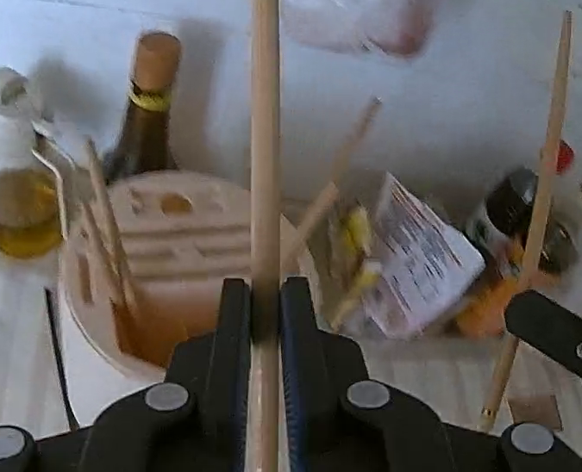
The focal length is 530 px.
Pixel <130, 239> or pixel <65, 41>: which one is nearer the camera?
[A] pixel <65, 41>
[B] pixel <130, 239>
B
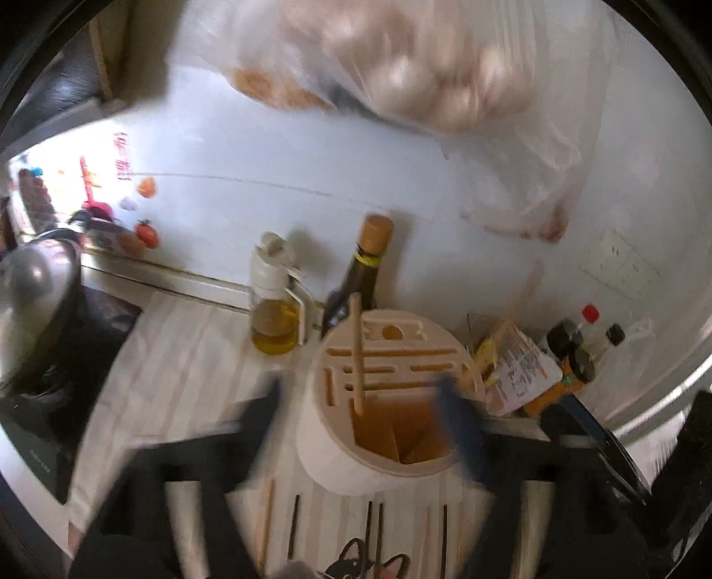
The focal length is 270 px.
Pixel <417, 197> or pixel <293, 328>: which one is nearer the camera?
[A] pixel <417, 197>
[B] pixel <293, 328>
A
